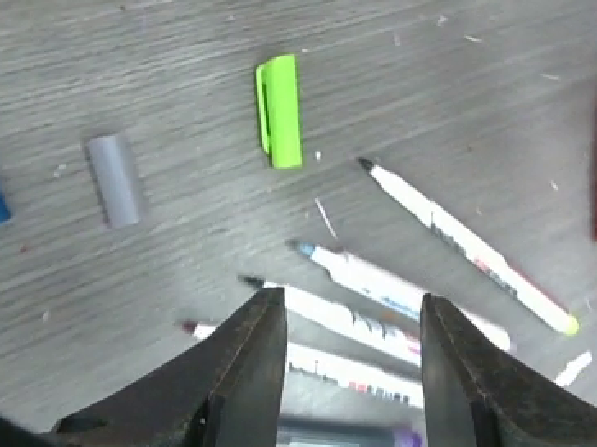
Is the green cap at column 277, row 74 sitting left or right of the fingertips?
To line up with the green cap at column 277, row 74, the gripper must shift left.

remaining gripper advance to the green cap at column 277, row 74?
Along the gripper's pointing direction, the green cap at column 277, row 74 lies ahead of the fingertips by 11.4 cm.

How far away along the pointing direction is the whole white-barrelled marker pen at column 422, row 208 from the gripper fingertips?
Counting only the direction the gripper points, the whole white-barrelled marker pen at column 422, row 208 is ahead of the jaw tips by 9.7 cm.

What's the sideways correction so the jaws line up with the whole white-barrelled marker pen at column 422, row 208?
The horizontal offset in the image from the tool tip to the whole white-barrelled marker pen at column 422, row 208 is 2.8 cm to the right.

